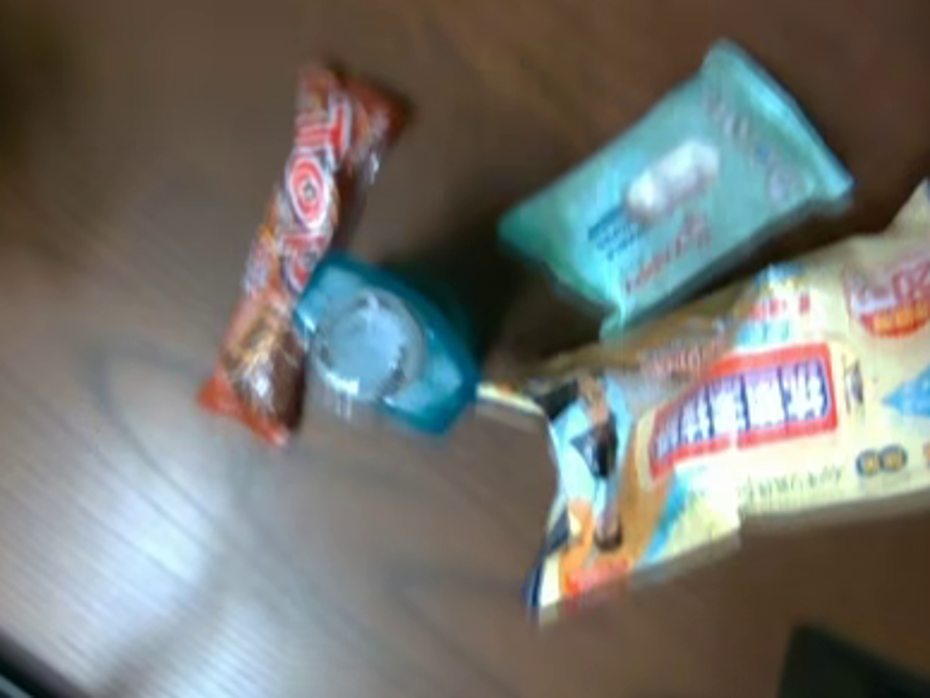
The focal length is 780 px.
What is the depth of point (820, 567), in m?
0.371
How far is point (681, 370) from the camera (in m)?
0.308
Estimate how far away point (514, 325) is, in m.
0.377
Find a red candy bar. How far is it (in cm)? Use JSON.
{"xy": [296, 245], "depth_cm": 36.8}
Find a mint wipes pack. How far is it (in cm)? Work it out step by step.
Position in the image: (681, 178)
Edges: (570, 295), (801, 108)
Size in pixels = sqrt((801 - 570)^2 + (295 - 108)^2) = 297 px
Physical size ≈ 12.6 cm
Depth = focal length * physical size / size in pixels = 780 * 12.6 / 297 = 33.1 cm
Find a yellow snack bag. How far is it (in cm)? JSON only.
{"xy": [773, 425], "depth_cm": 33.0}
